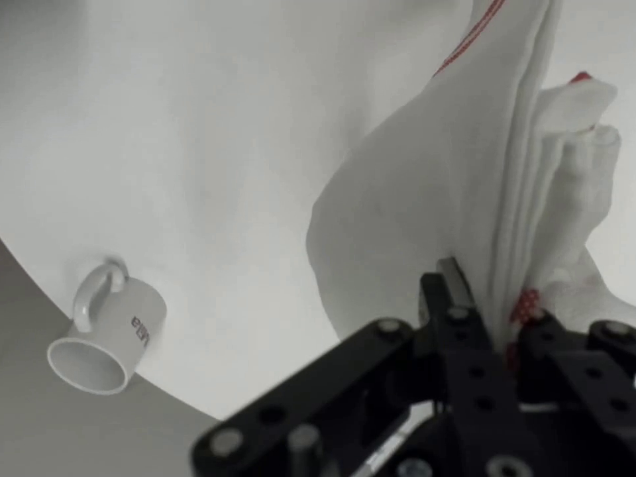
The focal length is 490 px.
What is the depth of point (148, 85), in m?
0.42
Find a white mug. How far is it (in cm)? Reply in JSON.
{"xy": [126, 322], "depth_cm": 52.3}
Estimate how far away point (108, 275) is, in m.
0.54
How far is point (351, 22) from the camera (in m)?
0.37
